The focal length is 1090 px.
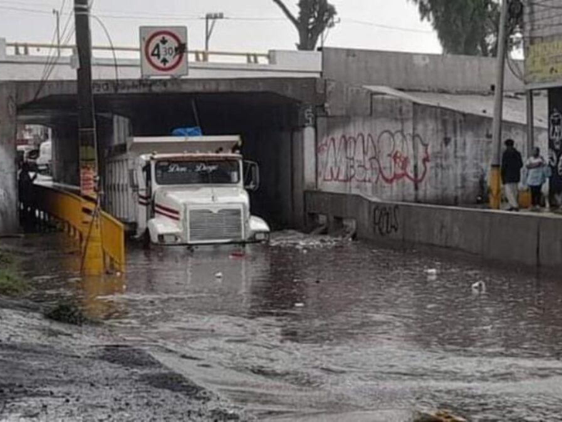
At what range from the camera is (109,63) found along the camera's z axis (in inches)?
1845

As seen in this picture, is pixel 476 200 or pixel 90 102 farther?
pixel 476 200

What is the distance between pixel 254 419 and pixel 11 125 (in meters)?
23.6

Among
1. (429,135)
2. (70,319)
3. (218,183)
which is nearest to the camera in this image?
(70,319)

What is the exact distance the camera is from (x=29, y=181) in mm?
38512

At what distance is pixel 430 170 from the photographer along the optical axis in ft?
115

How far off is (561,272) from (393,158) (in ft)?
50.5

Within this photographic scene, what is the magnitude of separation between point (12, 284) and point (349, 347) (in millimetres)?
6926

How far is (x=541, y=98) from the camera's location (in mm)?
45544

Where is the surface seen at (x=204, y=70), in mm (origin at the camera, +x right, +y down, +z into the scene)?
(-3470, -6345, 49470)

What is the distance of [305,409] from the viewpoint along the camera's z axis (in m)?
8.08

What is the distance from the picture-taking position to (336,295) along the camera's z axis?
1749cm

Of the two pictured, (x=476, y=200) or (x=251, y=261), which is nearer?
(x=251, y=261)

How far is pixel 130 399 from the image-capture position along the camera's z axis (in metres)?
7.66

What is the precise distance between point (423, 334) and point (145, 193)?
48.7 feet

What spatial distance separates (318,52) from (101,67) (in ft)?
34.9

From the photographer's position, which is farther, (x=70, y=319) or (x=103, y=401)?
(x=70, y=319)

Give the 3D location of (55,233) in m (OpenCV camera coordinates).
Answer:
(-6.62, 0.66, 32.00)

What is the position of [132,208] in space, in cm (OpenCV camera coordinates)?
(-391, -7, 2869)

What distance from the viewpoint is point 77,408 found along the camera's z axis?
284 inches

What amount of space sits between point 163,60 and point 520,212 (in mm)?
11317

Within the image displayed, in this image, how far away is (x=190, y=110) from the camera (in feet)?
122

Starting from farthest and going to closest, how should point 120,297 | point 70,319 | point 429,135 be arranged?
point 429,135 → point 120,297 → point 70,319
